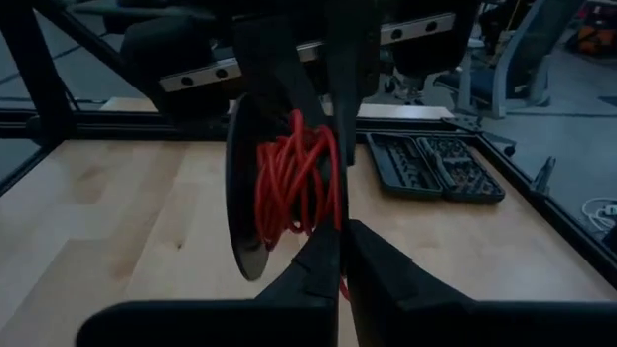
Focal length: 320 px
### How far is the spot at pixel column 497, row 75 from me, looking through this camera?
Approx. 170.0 cm.

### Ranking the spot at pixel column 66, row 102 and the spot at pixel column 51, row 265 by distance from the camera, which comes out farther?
The spot at pixel column 66, row 102.

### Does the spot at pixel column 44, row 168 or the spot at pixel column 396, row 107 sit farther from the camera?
The spot at pixel column 396, row 107.

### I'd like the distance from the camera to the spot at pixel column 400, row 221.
Approx. 41.7 cm.

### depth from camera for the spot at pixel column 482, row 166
Approx. 50.4 cm.

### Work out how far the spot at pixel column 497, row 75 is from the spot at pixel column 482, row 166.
Approx. 149.1 cm.

